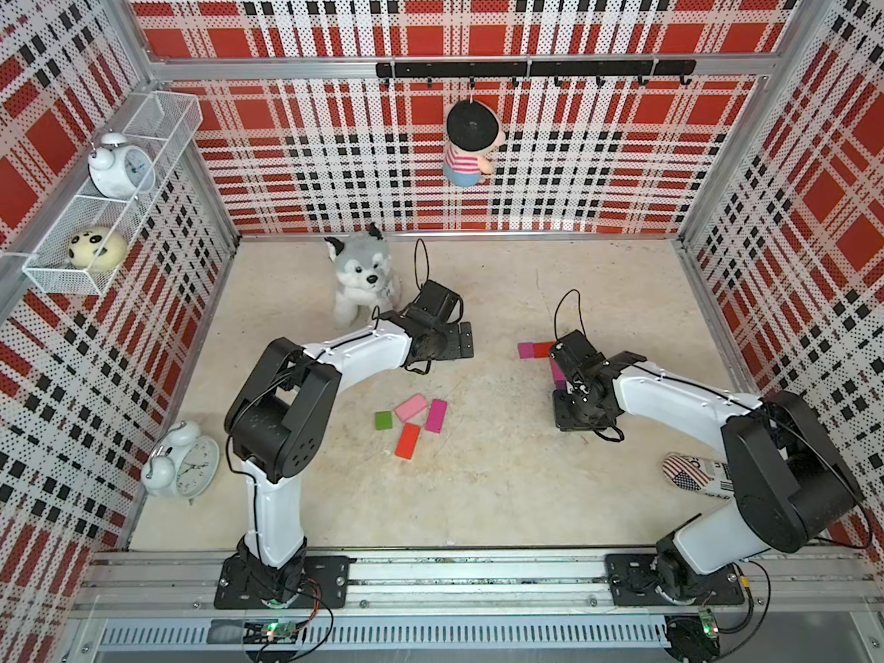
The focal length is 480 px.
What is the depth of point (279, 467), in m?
0.503
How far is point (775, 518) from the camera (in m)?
0.450
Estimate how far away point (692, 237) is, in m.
1.245
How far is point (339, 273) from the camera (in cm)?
94.5
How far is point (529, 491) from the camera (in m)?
0.849
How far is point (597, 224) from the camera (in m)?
1.269
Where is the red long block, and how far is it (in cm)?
(410, 434), 90.1 cm
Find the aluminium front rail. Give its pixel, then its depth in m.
(562, 607), 0.733 m
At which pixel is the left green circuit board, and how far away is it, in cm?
(278, 630), 70.7 cm
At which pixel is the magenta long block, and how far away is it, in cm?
(437, 414), 93.4 cm
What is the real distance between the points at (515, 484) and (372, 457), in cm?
26.3
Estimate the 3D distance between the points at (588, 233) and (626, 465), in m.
0.626
